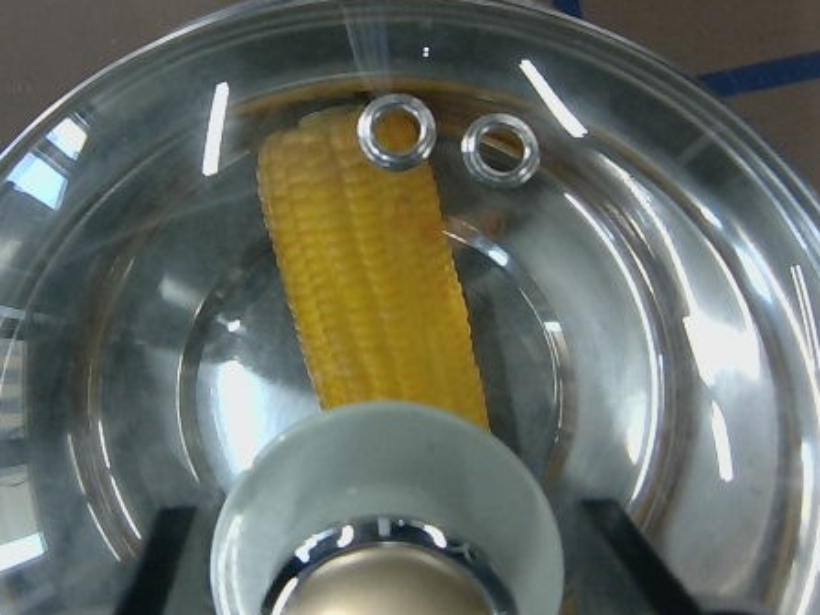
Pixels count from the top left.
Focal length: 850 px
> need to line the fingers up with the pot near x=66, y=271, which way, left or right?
left
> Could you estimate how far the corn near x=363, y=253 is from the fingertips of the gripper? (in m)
0.090 m
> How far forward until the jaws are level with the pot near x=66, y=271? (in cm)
6.6 cm
